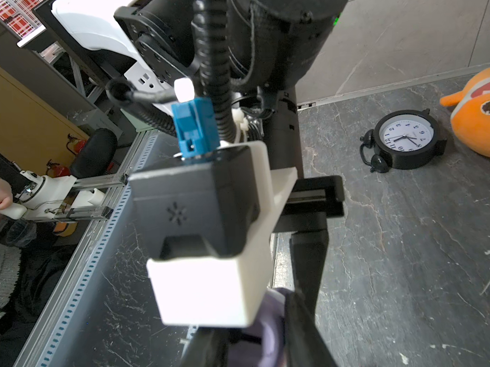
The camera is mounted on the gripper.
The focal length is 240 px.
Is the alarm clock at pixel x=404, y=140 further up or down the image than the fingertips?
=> up
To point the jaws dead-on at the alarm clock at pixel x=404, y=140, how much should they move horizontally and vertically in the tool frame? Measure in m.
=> 0.262 m to the right and 0.067 m down
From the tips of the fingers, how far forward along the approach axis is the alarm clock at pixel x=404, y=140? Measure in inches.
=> 13.7 in
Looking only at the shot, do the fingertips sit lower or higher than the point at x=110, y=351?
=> higher
